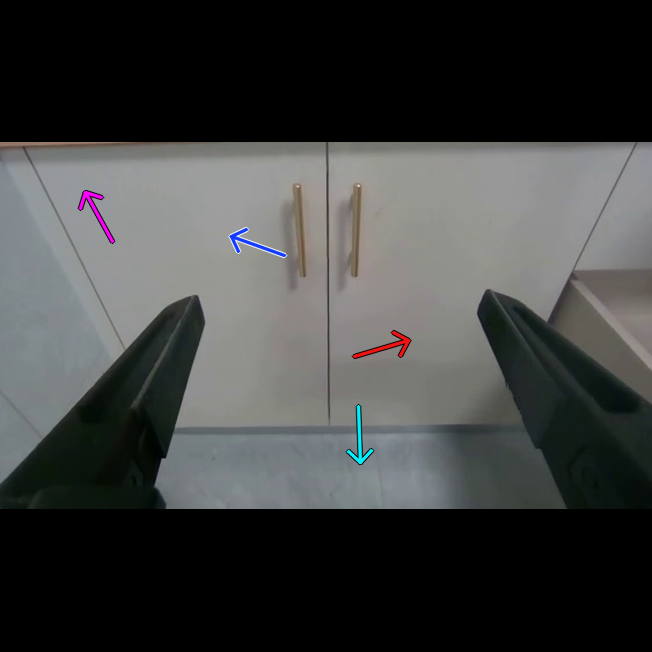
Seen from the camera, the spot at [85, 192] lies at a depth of 19.7 inches.
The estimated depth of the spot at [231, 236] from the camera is 22.0 inches.
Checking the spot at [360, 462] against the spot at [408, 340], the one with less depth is the spot at [408, 340].
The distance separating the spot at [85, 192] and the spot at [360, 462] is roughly 32.4 inches.
